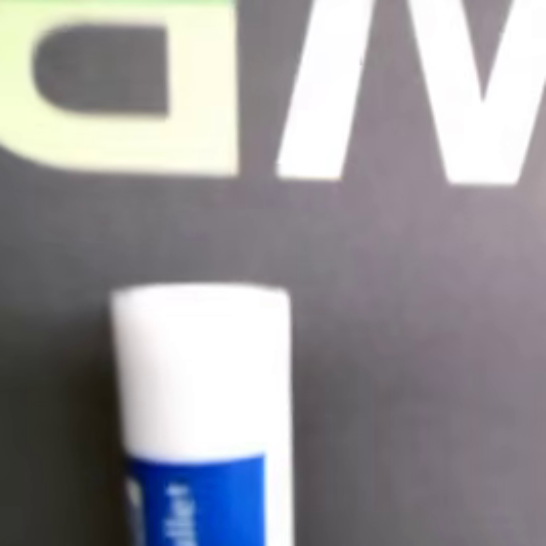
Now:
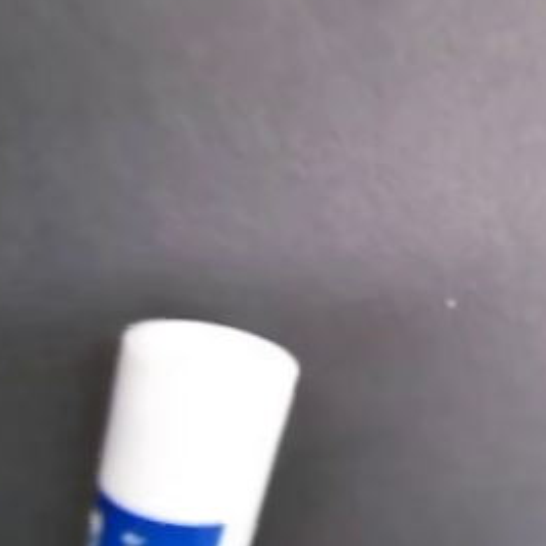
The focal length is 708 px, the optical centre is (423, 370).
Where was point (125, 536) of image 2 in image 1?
moved
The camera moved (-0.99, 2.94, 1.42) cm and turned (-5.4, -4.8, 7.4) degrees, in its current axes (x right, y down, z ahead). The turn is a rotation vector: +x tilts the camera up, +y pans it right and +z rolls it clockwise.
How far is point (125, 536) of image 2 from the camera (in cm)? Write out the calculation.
Same point in image 1: it moved, so can't triangulate
Estimated depth ~ 8.1 cm
